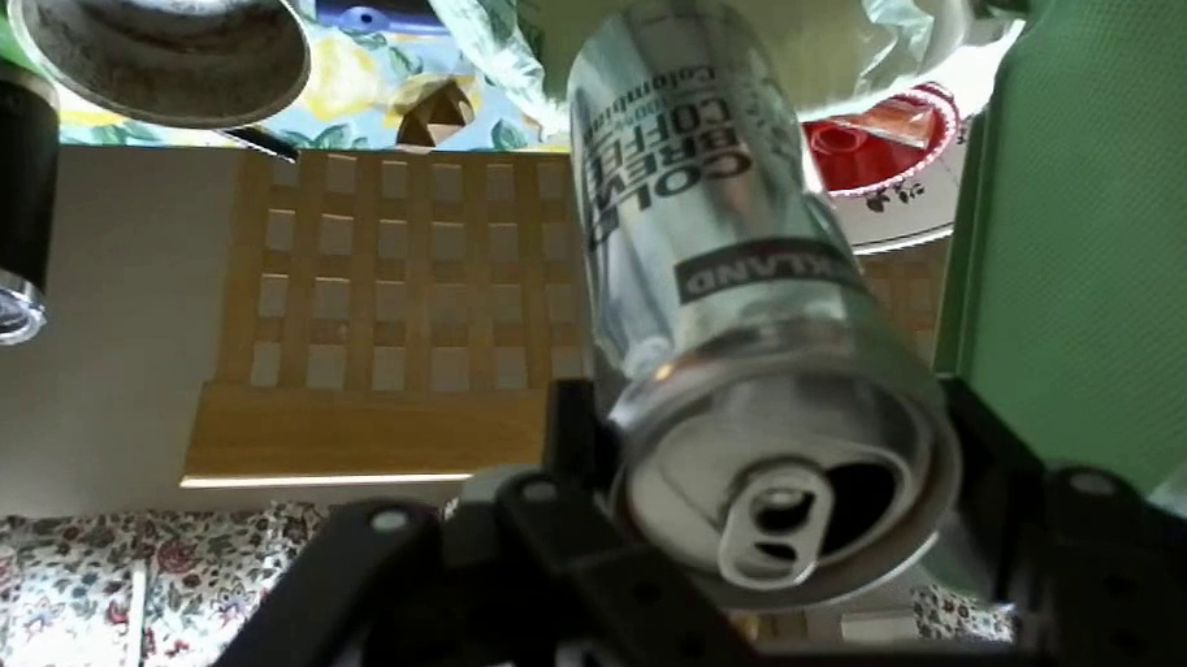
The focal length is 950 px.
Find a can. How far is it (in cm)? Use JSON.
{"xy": [769, 393], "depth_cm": 12.4}
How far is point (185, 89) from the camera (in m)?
0.642
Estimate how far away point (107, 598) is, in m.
1.270
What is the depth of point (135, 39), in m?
0.628
